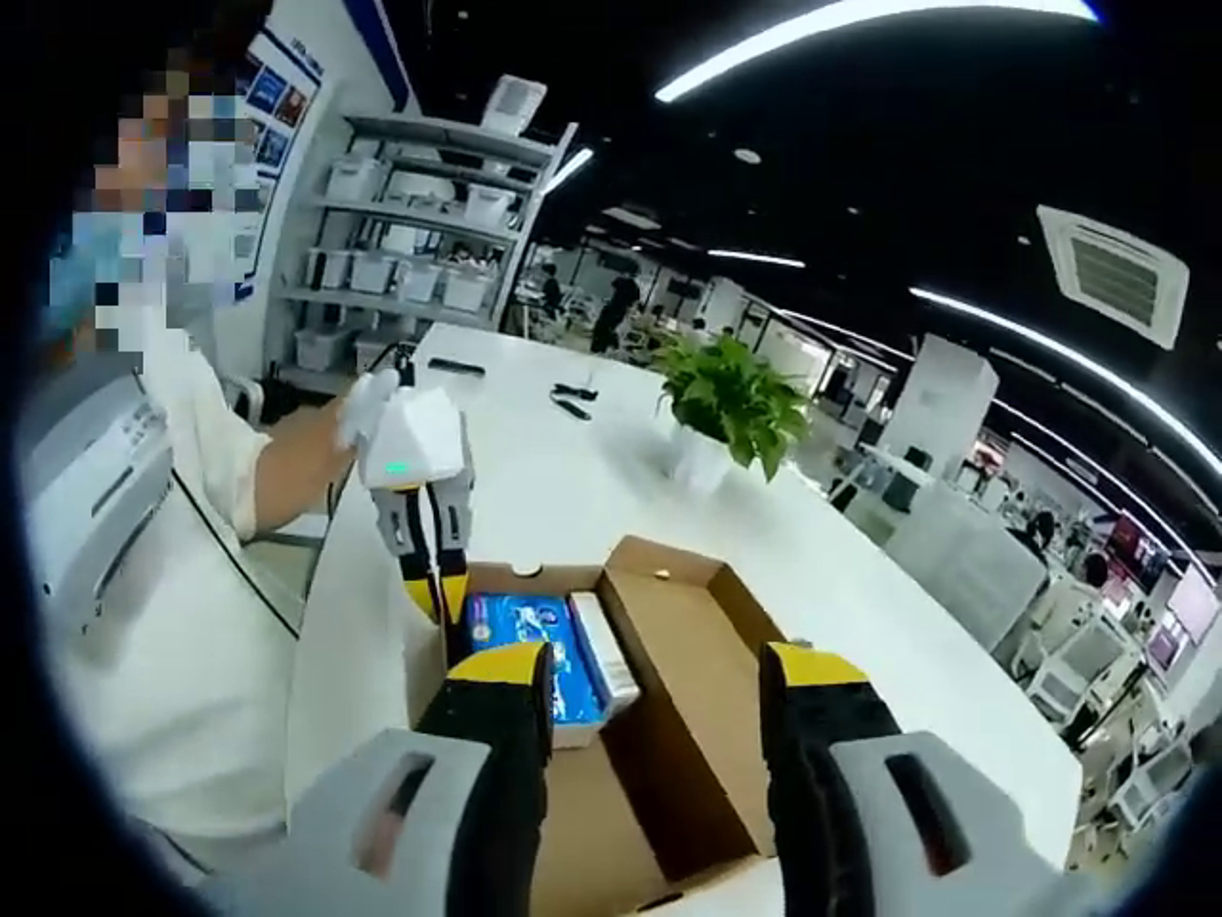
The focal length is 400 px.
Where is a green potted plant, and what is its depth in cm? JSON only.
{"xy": [736, 409], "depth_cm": 75.3}
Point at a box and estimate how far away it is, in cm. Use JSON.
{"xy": [659, 807], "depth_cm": 23.4}
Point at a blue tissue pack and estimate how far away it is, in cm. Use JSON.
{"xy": [499, 619], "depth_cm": 30.8}
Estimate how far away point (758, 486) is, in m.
1.039
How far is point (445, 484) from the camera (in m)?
0.277
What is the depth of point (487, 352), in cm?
128.9
